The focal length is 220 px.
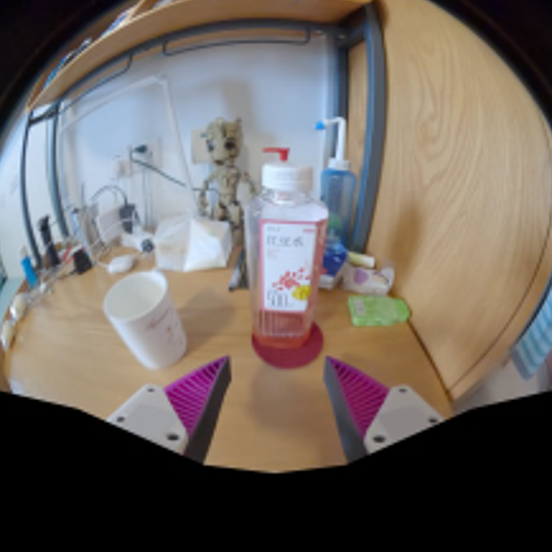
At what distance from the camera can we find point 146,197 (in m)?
0.481

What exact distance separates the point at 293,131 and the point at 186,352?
493mm

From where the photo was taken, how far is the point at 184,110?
0.373 metres

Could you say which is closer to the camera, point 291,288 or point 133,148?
point 291,288

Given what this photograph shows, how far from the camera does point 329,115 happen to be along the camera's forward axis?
400mm

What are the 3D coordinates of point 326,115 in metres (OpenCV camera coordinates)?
(0.120, -0.373, 0.410)

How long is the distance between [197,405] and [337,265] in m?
0.296

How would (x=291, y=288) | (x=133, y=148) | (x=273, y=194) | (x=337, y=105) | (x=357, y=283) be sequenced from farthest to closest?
(x=133, y=148), (x=337, y=105), (x=357, y=283), (x=291, y=288), (x=273, y=194)

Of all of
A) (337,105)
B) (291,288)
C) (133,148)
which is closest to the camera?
(291,288)

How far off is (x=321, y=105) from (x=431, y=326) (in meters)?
0.505

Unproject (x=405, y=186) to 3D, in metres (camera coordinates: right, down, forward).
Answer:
(0.188, -0.128, 0.263)

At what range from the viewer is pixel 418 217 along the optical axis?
0.248 metres

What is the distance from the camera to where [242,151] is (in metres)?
0.455

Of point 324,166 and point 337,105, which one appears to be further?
point 324,166

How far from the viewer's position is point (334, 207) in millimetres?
387

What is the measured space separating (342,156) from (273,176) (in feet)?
0.852

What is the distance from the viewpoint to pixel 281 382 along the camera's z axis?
21.3 centimetres

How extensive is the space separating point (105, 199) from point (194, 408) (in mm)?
630

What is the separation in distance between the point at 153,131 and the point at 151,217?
0.234m

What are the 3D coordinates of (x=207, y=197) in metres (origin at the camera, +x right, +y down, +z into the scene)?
(-0.135, -0.155, 0.404)

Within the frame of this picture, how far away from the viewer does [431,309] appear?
0.234 meters

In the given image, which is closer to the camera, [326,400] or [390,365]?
[326,400]

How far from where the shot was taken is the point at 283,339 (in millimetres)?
237
